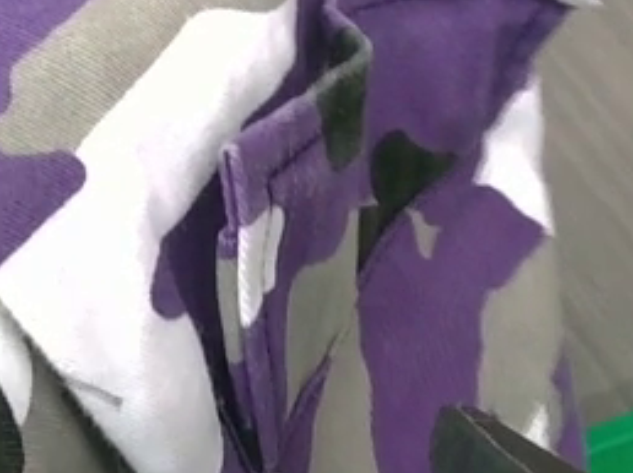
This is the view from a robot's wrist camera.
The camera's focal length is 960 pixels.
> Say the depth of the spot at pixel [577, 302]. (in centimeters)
Approx. 51.0cm
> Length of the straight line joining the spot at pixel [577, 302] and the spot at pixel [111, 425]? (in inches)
Approx. 16.7in
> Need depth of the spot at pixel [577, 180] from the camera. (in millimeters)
Approx. 544mm
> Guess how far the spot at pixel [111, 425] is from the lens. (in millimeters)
Approx. 116mm
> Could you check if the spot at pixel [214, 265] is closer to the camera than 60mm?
No
